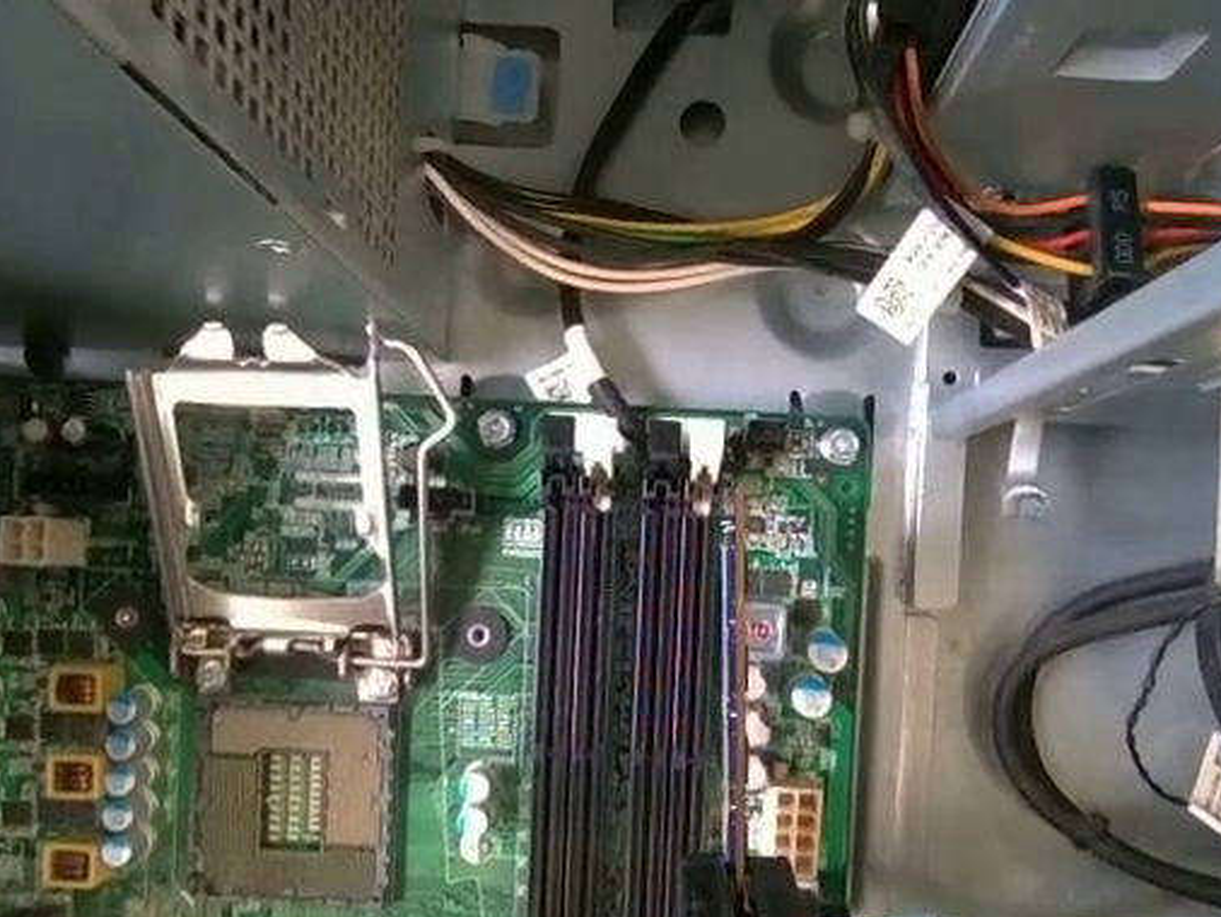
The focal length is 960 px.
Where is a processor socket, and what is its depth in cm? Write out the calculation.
Position in the image: (285, 785)
Opposite edges: (199, 797), (392, 805)
Size in the image = sqrt((392 - 199)^2 + (805 - 797)^2) = 193 px
Physical size: about 4.0 cm
Distance from the camera = focal length * physical size / size in the image = 960 * 4.0 / 193 = 19.9 cm
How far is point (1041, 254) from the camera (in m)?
0.173
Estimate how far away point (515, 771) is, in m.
0.203
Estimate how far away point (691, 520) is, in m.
0.195
